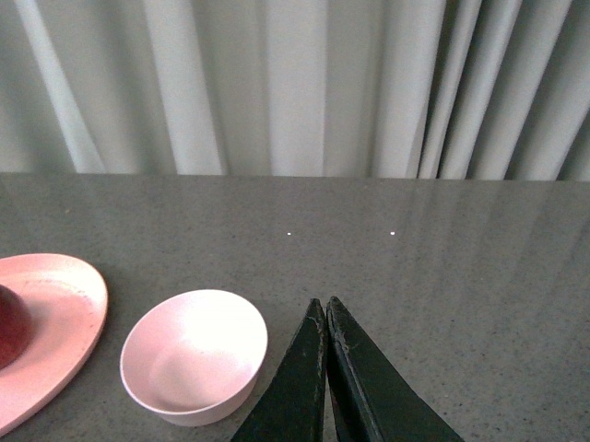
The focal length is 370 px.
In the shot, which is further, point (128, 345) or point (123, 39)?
point (123, 39)

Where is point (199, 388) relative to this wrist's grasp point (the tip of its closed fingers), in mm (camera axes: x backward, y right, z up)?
(-217, -91, -119)

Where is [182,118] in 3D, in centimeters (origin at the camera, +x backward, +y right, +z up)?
(-58.9, -18.2, 17.3)

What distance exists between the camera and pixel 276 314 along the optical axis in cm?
38.8

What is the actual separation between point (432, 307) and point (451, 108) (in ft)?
1.059

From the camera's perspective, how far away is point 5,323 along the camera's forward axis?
12.60 inches

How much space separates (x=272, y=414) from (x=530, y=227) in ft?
1.882

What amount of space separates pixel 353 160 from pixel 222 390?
445 millimetres

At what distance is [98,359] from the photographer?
344 millimetres

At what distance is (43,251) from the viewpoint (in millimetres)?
474

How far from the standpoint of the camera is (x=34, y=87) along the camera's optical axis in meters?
0.588

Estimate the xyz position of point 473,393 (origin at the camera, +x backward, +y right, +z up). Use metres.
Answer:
(-0.317, 0.155, -0.147)

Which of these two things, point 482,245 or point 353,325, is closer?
point 353,325

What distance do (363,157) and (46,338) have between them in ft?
1.695

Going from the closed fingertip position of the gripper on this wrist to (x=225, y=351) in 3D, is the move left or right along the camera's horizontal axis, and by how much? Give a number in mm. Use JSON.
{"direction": "left", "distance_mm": 74}

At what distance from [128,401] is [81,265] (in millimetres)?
175

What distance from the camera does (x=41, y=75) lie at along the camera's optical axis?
1.817ft

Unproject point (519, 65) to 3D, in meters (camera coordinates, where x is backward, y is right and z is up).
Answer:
(-0.518, 0.320, 0.228)

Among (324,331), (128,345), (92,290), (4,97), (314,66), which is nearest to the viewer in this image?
(324,331)

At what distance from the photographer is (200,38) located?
527mm

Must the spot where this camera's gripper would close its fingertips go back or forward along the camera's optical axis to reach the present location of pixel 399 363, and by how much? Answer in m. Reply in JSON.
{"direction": "forward", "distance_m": 0.240}

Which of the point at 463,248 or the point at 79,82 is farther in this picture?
the point at 79,82

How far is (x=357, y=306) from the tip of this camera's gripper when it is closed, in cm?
30.9

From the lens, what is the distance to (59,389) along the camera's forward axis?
30.0cm

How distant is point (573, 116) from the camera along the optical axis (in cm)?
55.7

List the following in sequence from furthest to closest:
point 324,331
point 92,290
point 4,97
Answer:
point 4,97
point 92,290
point 324,331

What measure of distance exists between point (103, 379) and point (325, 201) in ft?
1.240
